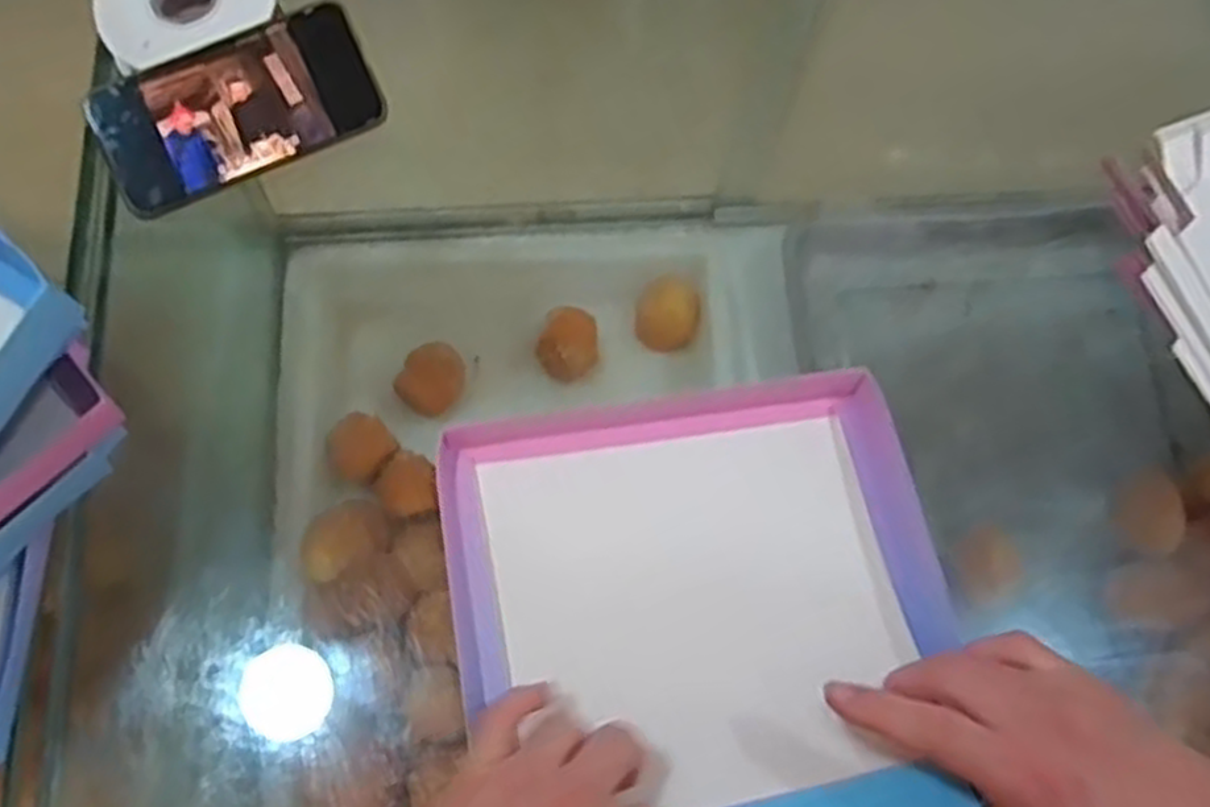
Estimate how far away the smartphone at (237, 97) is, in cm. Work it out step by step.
Opposite edges: (104, 160), (363, 53)
Physical size across the view ≈ 16.3 cm
Apparent size = √((363 − 104)² + (160 − 53)²) = 280 px
Focal length ≈ 970 px
Depth = focal length × physical size ÷ apparent size = 970 × 16.3 ÷ 280 = 56.5 cm
